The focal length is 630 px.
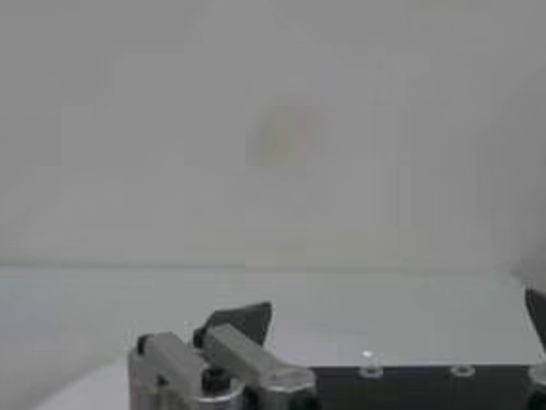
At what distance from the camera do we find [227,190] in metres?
0.639

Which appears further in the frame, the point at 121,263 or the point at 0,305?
the point at 121,263

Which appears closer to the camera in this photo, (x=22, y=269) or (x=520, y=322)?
(x=520, y=322)

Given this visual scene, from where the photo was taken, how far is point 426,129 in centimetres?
61.3

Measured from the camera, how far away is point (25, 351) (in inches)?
21.02

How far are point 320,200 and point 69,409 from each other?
300mm

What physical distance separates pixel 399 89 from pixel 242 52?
0.153m

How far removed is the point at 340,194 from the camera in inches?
25.12

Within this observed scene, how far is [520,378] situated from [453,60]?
47.9cm

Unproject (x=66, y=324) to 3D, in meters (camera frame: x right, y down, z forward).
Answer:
(-0.170, 0.099, 0.570)

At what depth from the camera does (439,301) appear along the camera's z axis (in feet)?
1.973

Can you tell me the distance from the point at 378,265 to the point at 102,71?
329 millimetres

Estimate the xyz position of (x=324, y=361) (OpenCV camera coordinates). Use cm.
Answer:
(4.3, 12.3, 50.7)

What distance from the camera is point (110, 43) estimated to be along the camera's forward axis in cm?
58.8

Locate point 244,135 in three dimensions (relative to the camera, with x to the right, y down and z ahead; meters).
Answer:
(-0.025, -0.068, 0.618)

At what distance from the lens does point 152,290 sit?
61.8cm

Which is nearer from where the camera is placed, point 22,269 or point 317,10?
point 317,10

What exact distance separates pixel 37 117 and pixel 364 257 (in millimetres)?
342

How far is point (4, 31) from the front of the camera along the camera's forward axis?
0.586m

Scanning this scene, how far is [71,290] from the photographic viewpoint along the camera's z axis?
0.619 m

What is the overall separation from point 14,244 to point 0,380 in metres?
0.189
